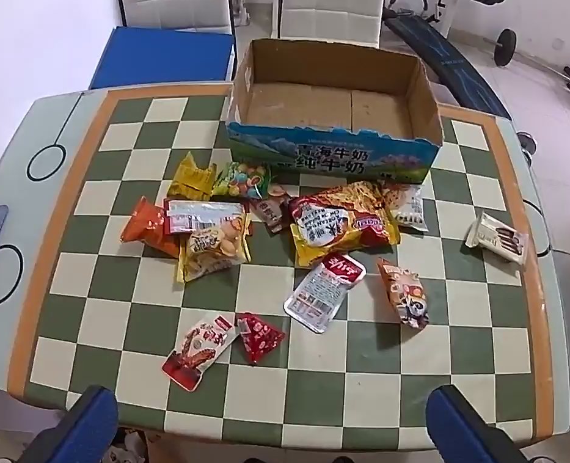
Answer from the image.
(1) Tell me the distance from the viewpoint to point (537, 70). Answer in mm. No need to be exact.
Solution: Approximately 2156 millimetres
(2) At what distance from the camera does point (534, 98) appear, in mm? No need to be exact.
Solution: Approximately 1962 millimetres
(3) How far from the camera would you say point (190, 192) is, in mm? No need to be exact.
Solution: Approximately 614 millimetres
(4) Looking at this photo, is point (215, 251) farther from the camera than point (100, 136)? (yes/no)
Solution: No
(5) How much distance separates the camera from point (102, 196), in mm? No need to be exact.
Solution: Approximately 609 millimetres
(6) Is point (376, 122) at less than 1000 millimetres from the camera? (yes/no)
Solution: Yes
